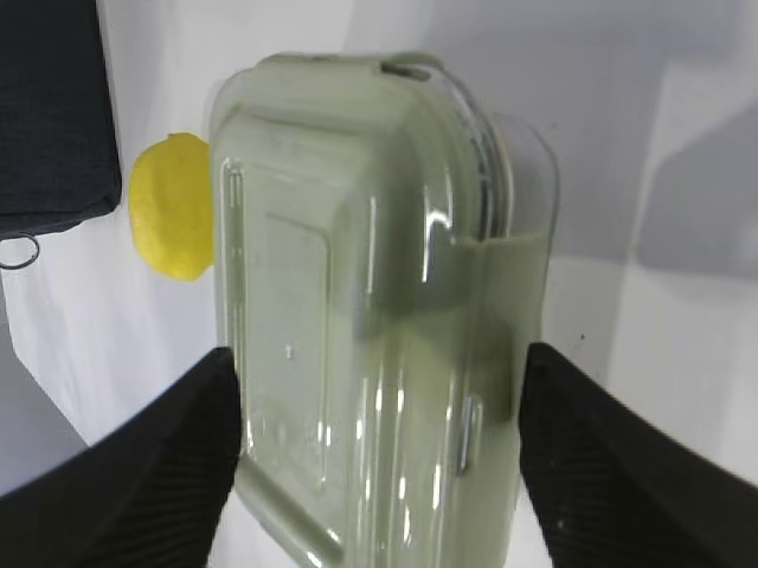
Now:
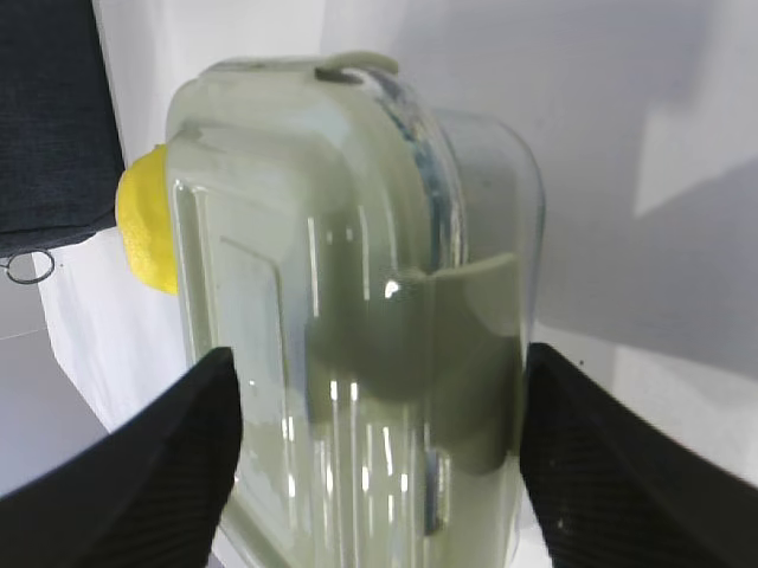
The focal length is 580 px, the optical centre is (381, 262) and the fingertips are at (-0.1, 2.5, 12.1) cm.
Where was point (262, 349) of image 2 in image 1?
[304, 313]
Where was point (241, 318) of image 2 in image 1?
[283, 286]
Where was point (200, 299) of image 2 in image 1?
[240, 271]
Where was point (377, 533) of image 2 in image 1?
[412, 474]
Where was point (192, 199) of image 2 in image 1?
[238, 178]
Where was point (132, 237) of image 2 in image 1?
[143, 219]
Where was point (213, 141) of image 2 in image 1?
[269, 124]
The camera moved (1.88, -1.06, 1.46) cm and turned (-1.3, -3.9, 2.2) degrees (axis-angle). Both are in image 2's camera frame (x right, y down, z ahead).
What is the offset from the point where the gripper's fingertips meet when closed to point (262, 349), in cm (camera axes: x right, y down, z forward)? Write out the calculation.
Same point in image 1: (304, 313)
Lens distortion: small
Without the rotation = (304, 313) rotated by (1.3, 3.9, -2.2) degrees = (346, 302)
Parallax in x = 346 − 262 = 84 px
Pixels from centre = 346 − 381 = -35 px
Depth = (focal length × move right − pixels from centre × move ahead) ÷ parallax = (580 × 1.88 − (-35) × 1.46) ÷ 84 = (1090.4 − (-51.1)) ÷ 84 = 1141.5 ÷ 84 = 13.6 cm
Right of the camera = (x − centre x) × depth ÷ focal length = (262 − 381) × 13.6 ÷ 580 = -2.8 cm
Down from the camera = (y − centre y) × depth ÷ focal length = (349 − 262) × 13.6 ÷ 580 = 2.0 cm
Offset = (right, down, depth) − fingertips = (-2.8, 2.0, 13.6) − (-0.1, 2.5, 12.1) = (-2.7, -0.5, 1.5) cm
Is that point where the fingertips would close? no
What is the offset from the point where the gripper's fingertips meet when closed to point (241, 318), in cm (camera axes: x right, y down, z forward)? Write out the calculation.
Same point in image 1: (283, 286)
Lens distortion: small
Without the rotation = (283, 286) rotated by (1.3, 3.9, -2.2) degrees = (324, 276)
Parallax in x = 324 − 241 = 83 px
Pixels from centre = 324 − 381 = -57 px
Depth = (focal length × move right − pixels from centre × move ahead) ÷ parallax = (580 × 1.88 − (-57) × 1.46) ÷ 83 = (1090.4 − (-83.22)) ÷ 83 = 1173.62 ÷ 83 = 14.1 cm
Right of the camera = (x − centre x) × depth ÷ focal length = (241 − 381) × 14.1 ÷ 580 = -3.4 cm
Down from the camera = (y − centre y) × depth ÷ focal length = (318 − 262) × 14.1 ÷ 580 = 1.4 cm
Offset = (right, down, depth) − fingertips = (-3.4, 1.4, 14.1) − (-0.1, 2.5, 12.1) = (-3.3, -1.1, 2.0) cm
Is that point where the fingertips would close? no
